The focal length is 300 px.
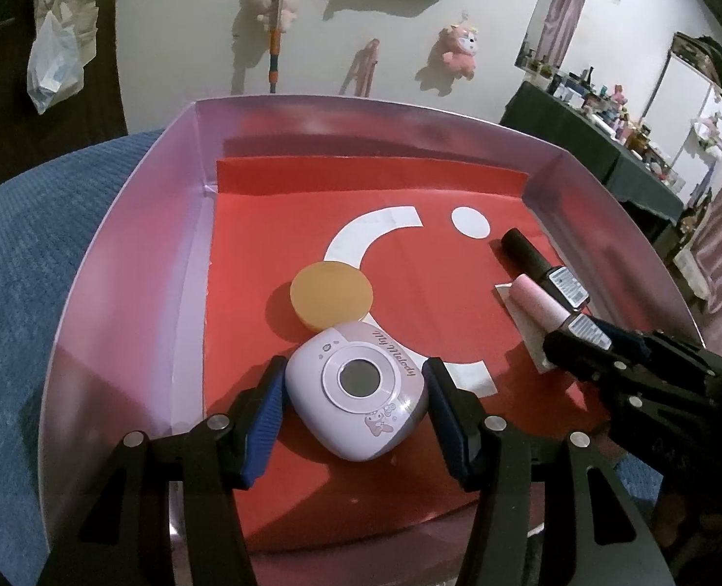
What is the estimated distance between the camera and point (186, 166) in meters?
0.140

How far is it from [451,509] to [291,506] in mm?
65

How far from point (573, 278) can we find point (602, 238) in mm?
78

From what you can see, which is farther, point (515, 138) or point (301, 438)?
point (515, 138)

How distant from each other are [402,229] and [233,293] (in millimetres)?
114

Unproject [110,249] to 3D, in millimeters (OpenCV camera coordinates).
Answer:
(-83, -14, 74)

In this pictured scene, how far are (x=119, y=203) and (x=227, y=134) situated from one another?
0.349 feet

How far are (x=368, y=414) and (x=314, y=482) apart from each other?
0.132 feet

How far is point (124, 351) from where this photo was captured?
0.077m

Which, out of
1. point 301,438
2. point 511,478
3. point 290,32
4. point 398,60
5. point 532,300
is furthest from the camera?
point 398,60

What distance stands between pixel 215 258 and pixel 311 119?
0.346 feet

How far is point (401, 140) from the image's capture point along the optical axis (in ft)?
0.633

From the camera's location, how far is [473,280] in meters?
0.181

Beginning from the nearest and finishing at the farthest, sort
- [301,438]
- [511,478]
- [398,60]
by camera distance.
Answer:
1. [511,478]
2. [301,438]
3. [398,60]

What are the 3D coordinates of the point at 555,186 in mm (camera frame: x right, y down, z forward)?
(190, -102, 235)

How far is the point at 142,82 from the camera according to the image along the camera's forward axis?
755 millimetres

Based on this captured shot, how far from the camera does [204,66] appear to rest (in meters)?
0.813

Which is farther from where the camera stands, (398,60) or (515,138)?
(398,60)

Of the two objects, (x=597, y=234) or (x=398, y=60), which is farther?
(x=398, y=60)

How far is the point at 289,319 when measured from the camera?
5.57 inches

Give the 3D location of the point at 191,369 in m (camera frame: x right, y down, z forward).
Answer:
(-0.075, 0.034, 0.116)

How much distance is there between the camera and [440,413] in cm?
9.3

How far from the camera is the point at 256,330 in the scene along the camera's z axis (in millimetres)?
135
